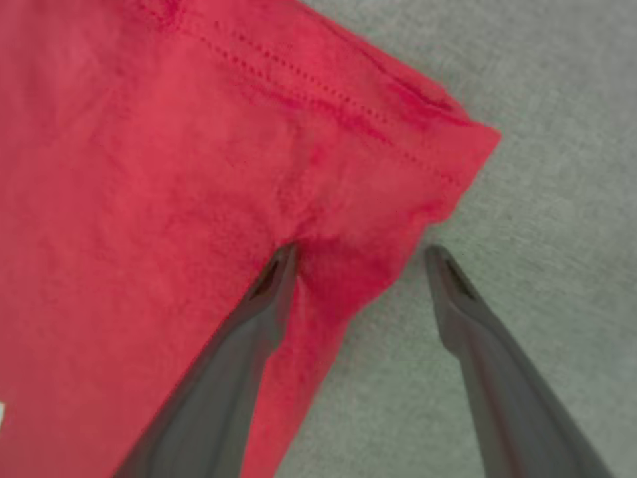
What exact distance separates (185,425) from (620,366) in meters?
0.178

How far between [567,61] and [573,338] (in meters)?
0.110

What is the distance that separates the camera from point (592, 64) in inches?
3.96

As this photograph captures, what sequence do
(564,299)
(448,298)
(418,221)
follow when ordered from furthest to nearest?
1. (564,299)
2. (418,221)
3. (448,298)

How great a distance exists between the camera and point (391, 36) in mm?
99

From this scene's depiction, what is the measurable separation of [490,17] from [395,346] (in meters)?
0.121

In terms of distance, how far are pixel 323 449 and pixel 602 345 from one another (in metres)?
0.130

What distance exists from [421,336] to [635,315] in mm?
98

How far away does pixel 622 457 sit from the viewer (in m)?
0.146

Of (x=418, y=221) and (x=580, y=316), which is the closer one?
(x=418, y=221)

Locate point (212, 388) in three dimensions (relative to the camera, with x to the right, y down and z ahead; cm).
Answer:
(-2.1, 3.0, 6.7)

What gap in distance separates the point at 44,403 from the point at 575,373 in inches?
8.51

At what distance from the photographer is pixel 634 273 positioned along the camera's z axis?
0.119 m

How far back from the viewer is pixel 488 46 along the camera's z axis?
0.100 meters

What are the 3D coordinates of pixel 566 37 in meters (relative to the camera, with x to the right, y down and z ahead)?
(0.085, -0.070, 0.099)

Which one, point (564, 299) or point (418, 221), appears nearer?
point (418, 221)

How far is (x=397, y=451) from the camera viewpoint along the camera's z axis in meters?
0.138

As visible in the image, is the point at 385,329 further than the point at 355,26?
Yes

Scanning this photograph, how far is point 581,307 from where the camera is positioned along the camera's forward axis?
122mm

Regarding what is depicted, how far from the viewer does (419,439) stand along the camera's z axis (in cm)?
13.6

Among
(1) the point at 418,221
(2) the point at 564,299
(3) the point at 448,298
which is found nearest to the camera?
(3) the point at 448,298

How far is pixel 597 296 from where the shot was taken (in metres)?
0.121

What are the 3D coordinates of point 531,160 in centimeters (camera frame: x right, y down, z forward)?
(7.6, -2.8, 10.7)
